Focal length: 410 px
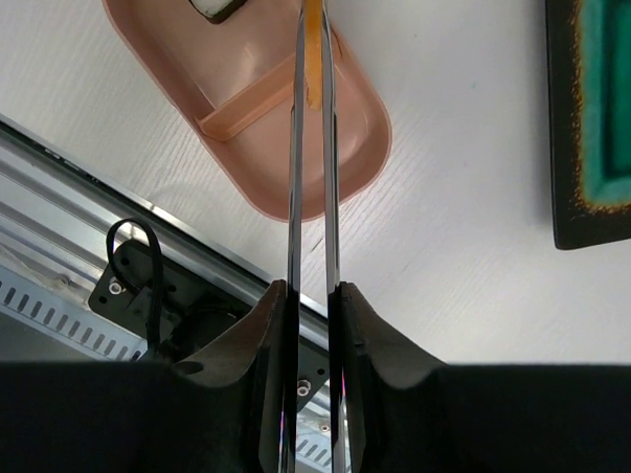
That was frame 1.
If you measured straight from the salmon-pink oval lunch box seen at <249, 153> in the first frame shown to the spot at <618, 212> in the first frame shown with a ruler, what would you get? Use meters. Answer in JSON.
{"value_m": 0.268}
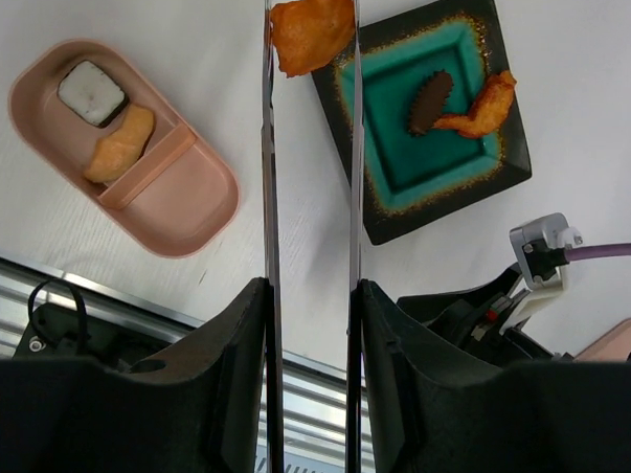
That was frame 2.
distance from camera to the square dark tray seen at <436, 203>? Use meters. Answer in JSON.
{"value_m": 0.437}
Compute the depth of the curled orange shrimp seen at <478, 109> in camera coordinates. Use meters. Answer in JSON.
{"value_m": 0.423}
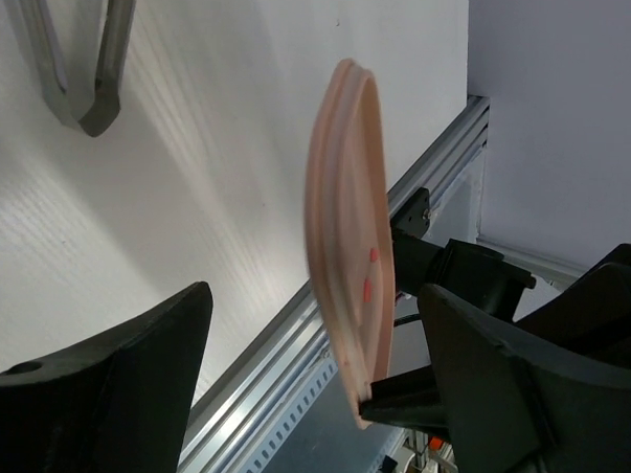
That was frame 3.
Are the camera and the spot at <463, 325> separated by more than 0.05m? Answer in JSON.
{"value": true}
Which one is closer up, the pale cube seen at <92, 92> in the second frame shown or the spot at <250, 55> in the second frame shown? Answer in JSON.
{"value": "pale cube seen at <92, 92> in the second frame shown"}
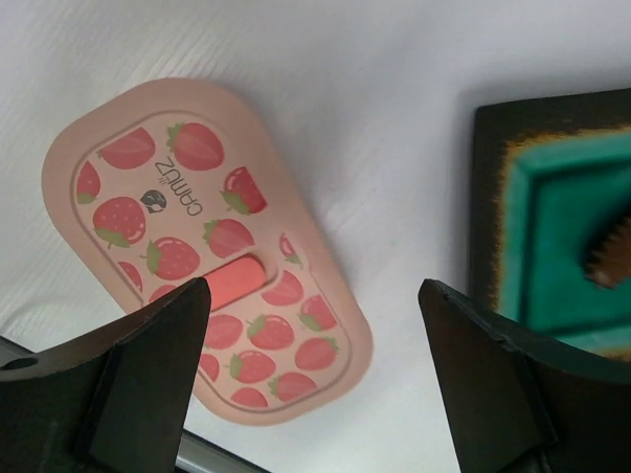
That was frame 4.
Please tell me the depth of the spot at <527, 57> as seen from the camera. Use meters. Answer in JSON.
{"value_m": 0.223}
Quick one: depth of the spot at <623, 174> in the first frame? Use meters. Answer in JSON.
{"value_m": 0.286}
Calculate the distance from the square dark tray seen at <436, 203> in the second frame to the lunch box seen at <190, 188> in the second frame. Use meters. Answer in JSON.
{"value_m": 0.253}
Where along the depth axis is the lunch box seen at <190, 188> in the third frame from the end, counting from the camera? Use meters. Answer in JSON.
{"value_m": 0.387}
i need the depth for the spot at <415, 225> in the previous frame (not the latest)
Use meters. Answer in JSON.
{"value_m": 0.508}
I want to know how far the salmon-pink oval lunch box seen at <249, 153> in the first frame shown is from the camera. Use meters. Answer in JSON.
{"value_m": 0.284}
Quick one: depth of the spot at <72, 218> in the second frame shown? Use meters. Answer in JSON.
{"value_m": 0.371}
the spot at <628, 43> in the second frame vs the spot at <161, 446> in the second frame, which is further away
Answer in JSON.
{"value": "spot at <628, 43> in the second frame"}
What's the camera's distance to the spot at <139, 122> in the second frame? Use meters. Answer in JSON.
{"value_m": 0.356}
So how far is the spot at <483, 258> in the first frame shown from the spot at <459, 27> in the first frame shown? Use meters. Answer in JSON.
{"value_m": 0.169}
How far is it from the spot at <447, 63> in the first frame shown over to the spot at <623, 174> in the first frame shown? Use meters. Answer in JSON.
{"value_m": 0.151}
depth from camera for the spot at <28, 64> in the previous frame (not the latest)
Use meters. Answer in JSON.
{"value_m": 0.170}
